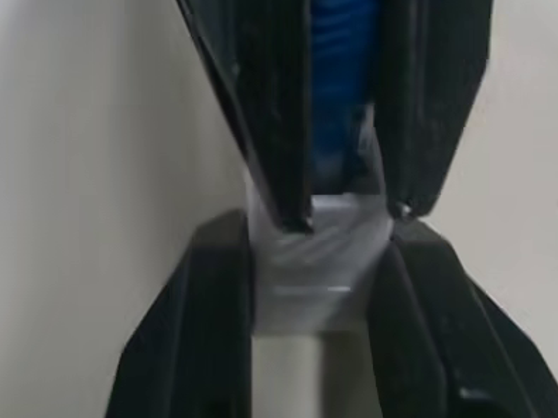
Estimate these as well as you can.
Depth estimate for the tiny white coupler block at <319, 257>, please. Roughly is fine. Use a full sentence.
The depth at the tiny white coupler block at <319, 257> is 8 centimetres.
Depth of the point at <293, 198> from the viewer? Roughly is fine. Use a full sentence.
The z-distance from the camera to the point at <293, 198> is 6 centimetres.
What's the z-distance of the point at <139, 189> from the camera? Roughly is fine. Use a full sentence.
The point at <139, 189> sits 11 centimetres from the camera.
